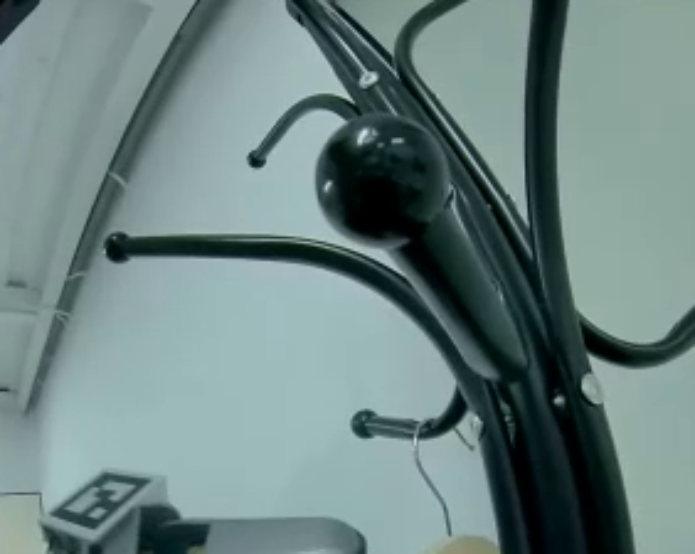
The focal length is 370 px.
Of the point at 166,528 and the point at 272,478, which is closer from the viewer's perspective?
the point at 166,528

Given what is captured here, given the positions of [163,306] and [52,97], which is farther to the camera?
[52,97]

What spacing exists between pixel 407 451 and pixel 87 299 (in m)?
1.832

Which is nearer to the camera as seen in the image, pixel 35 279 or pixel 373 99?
pixel 373 99

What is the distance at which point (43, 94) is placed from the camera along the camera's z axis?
3.872 ft

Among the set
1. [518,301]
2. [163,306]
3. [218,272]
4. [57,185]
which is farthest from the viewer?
[57,185]

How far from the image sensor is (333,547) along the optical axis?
5.40 inches

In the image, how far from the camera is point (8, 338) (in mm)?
2054

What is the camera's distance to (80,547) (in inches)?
4.51

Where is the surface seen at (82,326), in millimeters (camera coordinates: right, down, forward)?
(-1344, 171, 1622)

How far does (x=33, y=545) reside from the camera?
1.762 metres

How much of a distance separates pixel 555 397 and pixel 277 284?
1.916 ft

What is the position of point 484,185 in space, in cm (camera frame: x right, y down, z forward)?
(6.8, -4.6, 20.3)

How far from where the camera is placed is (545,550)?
11.8 cm

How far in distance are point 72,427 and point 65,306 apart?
79.4 cm

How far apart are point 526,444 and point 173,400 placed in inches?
35.55

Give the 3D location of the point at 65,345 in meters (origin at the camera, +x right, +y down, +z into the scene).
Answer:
(-1.740, 0.322, 1.892)

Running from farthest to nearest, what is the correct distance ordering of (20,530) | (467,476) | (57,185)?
1. (20,530)
2. (57,185)
3. (467,476)

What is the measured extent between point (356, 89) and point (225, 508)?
0.725 meters

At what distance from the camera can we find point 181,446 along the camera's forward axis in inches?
30.71

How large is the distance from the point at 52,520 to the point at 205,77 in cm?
126.2

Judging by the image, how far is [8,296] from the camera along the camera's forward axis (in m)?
1.702

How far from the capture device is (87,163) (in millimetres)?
1304
